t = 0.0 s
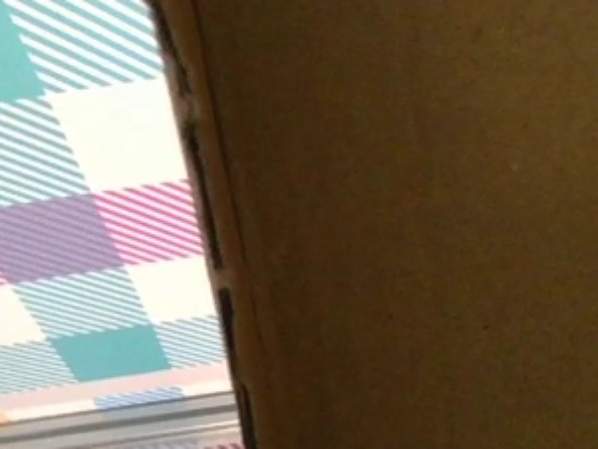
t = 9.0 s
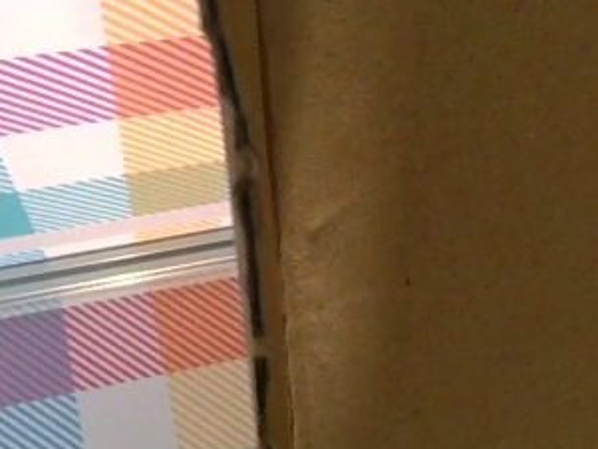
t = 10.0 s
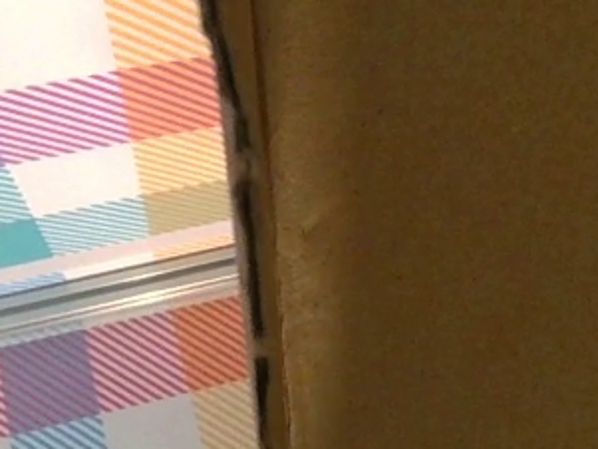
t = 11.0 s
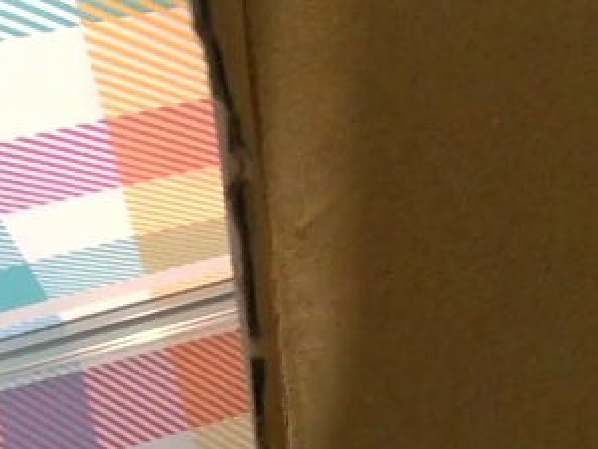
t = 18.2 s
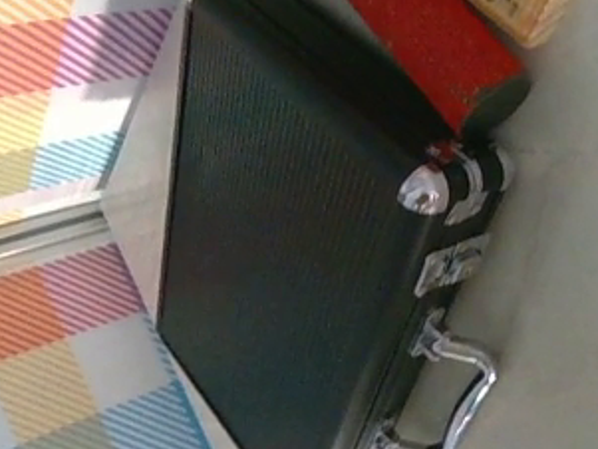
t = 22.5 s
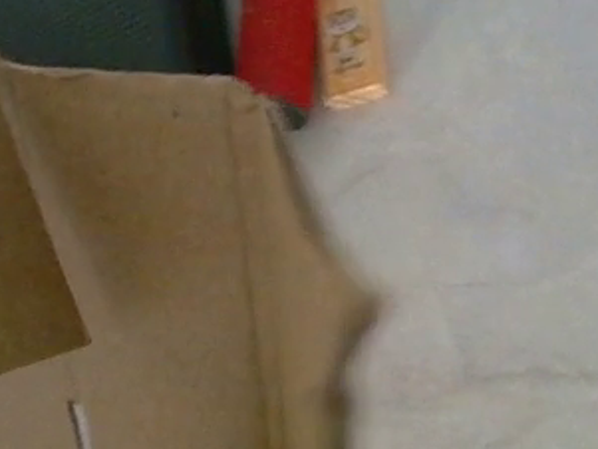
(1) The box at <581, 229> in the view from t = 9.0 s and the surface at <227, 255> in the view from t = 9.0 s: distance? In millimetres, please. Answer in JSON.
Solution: {"estimate_mm": 674}
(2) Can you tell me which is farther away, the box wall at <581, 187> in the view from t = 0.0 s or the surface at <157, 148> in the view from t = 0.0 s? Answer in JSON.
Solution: {"estimate": "surface at <157, 148> in the view from t = 0.0 s"}
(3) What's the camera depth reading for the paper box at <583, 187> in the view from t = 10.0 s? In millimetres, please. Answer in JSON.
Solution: {"estimate_mm": 137}
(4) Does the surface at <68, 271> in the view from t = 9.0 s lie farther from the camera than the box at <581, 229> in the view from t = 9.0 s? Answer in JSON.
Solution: {"estimate": true}
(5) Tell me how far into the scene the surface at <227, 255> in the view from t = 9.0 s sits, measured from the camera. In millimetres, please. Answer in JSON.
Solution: {"estimate_mm": 809}
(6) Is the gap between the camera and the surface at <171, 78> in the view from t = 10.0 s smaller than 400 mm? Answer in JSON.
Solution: {"estimate": false}
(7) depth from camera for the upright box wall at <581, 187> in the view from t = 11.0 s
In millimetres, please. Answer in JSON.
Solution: {"estimate_mm": 137}
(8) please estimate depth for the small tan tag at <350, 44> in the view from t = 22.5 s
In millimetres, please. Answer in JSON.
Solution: {"estimate_mm": 392}
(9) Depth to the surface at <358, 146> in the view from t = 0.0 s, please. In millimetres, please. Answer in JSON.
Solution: {"estimate_mm": 134}
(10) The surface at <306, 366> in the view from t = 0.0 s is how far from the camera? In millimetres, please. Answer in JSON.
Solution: {"estimate_mm": 142}
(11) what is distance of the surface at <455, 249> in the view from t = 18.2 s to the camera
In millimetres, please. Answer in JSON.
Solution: {"estimate_mm": 361}
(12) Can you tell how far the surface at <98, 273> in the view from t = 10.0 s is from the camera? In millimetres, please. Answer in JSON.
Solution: {"estimate_mm": 754}
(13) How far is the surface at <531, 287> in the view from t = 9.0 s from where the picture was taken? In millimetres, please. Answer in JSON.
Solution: {"estimate_mm": 148}
